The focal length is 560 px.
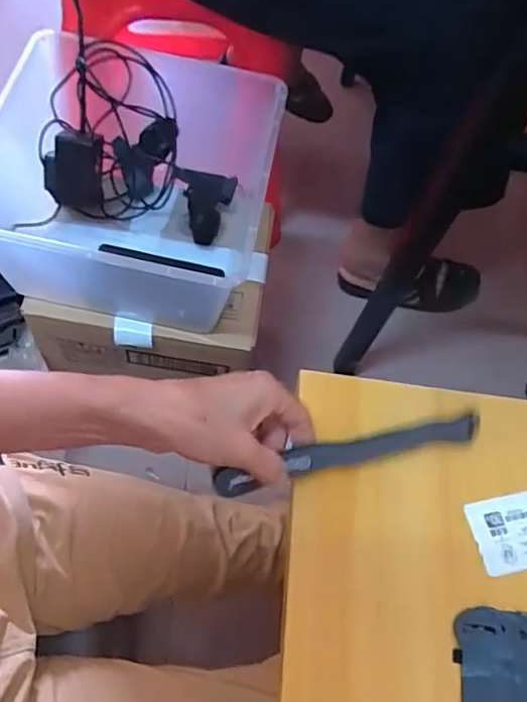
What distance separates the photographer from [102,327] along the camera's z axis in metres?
0.68

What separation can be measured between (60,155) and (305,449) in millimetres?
513

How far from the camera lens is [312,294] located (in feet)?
4.33

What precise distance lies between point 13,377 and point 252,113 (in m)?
0.52

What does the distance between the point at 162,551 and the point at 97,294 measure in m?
0.28

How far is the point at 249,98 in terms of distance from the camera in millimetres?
714

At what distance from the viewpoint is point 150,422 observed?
30.5 cm

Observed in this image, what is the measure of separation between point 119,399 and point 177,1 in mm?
640

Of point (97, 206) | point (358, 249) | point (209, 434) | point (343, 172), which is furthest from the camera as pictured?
point (343, 172)

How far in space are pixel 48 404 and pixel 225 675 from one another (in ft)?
1.03

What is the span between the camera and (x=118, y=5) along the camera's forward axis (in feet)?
2.52

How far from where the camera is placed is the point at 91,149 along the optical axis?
2.228 ft

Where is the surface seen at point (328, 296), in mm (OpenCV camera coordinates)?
(144, -120, 1309)

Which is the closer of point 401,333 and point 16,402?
point 16,402

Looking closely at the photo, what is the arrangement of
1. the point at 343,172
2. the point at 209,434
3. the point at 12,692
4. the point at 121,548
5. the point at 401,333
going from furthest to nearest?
1. the point at 343,172
2. the point at 401,333
3. the point at 121,548
4. the point at 12,692
5. the point at 209,434

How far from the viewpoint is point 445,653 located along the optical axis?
346 mm

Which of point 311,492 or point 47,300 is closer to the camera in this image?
point 311,492

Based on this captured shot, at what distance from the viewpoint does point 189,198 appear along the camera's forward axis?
2.490 ft

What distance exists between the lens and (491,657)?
1.121 feet

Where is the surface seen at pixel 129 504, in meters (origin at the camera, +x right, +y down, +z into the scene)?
(-0.126, 0.145, 0.507)

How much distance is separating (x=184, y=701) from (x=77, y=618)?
0.384 feet

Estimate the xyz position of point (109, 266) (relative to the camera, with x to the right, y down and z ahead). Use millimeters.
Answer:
(-151, -80, 545)
